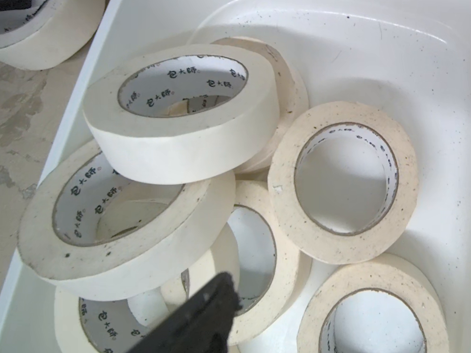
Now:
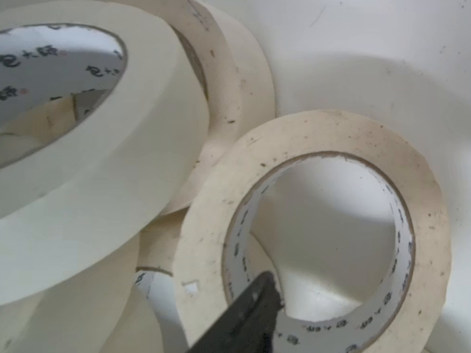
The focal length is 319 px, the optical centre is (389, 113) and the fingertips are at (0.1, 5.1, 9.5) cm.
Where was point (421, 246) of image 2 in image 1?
[402, 174]
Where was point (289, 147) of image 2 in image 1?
[328, 119]
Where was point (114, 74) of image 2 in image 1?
[223, 84]
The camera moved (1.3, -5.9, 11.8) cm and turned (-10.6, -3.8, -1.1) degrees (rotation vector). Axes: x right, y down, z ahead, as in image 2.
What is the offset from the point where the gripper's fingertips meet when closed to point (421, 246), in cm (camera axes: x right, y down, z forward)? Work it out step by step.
Same point in image 1: (402, 174)
Lens distortion: small
With the camera's turn undone = (402, 174) rotated by (10.6, 3.8, 1.1) degrees = (422, 115)
Disparity in y = 115 - 246 = -131 px
Pixels from centre = 115 - 113 = 2 px
Depth = (focal length * move down - pixels from centre * move ahead) / disparity = (319 * (-5.9) - 2 * 11.8) / (-131) = (-1882.1 - 23.6) / (-131) = -1905.7 / (-131) = 14.5 cm
Right of the camera: about 1.5 cm
Down from the camera: about 5.7 cm
Offset = (right, down, depth) - fingertips = (1.5, 5.7, 14.5) - (0.1, 5.1, 9.5) = (1.4, 0.6, 5.0) cm
Between the fingers? no
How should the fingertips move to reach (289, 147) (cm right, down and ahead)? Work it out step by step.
Same point in image 1: (328, 119)
Lens distortion: small
With the camera's turn undone = (328, 119) rotated by (10.6, 3.8, 1.1) degrees = (350, 59)
Disparity in y = 59 - 147 = -88 px
Pixels from centre = 59 - 113 = -54 px
Depth = (focal length * move down - pixels from centre * move ahead) / disparity = (319 * (-5.9) - (-54) * 11.8) / (-88) = (-1882.1 - (-637.2)) / (-88) = -1244.9 / (-88) = 14.1 cm
Right of the camera = (x - centre x) * depth / focal length = (289 - 389) * 14.1 / 319 = -4.4 cm
Down from the camera = (y - centre y) * depth / focal length = (147 - 113) * 14.1 / 319 = 1.5 cm
Offset = (right, down, depth) - fingertips = (-4.4, 1.5, 14.1) - (0.1, 5.1, 9.5) = (-4.5, -3.6, 4.6) cm
Between the fingers? no
